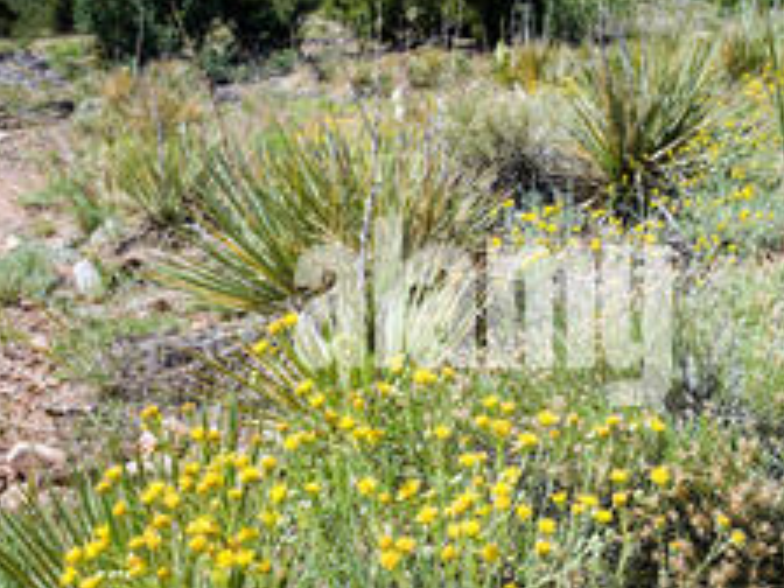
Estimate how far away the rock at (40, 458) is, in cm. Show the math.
Endpoints: (6, 459), (66, 456)
Actual size ≈ 20.8 cm
Size in the image = √((66 − 6)² + (459 − 456)²) = 60 px
Focal length ≈ 840 px
Depth = focal length × actual size ÷ size in the image = 840 × 20.8 ÷ 60 = 291.2 cm
